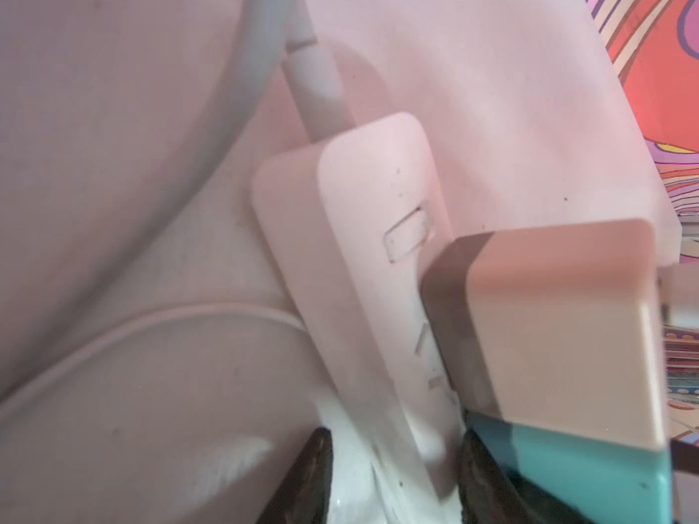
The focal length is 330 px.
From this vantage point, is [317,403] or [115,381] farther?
[317,403]

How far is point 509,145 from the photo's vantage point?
15.4cm

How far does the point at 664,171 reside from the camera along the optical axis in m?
0.418

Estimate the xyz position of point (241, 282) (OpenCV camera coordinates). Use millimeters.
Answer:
(-26, 5, 85)

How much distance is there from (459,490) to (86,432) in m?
0.085

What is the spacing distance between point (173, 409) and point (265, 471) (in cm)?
3.0

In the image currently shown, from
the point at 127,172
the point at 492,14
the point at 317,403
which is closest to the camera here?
the point at 127,172

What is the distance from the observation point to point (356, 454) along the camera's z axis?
108mm

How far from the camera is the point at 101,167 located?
6.9 centimetres

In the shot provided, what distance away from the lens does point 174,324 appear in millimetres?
77

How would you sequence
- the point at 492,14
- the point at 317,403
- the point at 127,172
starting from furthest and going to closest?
1. the point at 492,14
2. the point at 317,403
3. the point at 127,172

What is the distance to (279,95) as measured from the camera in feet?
0.284

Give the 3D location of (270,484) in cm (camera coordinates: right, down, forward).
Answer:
(-2.0, 5.5, 9.1)

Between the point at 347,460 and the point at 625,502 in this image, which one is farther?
the point at 347,460

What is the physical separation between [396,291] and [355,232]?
0.055ft

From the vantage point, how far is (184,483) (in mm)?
80

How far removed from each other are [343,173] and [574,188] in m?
0.206

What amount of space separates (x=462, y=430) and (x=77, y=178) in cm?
10.4

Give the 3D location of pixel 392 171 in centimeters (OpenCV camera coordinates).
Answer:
(1.0, -1.9, 7.5)

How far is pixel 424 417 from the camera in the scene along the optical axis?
8.4 centimetres

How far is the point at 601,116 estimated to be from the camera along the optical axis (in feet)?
0.754

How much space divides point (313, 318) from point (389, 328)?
0.067 feet
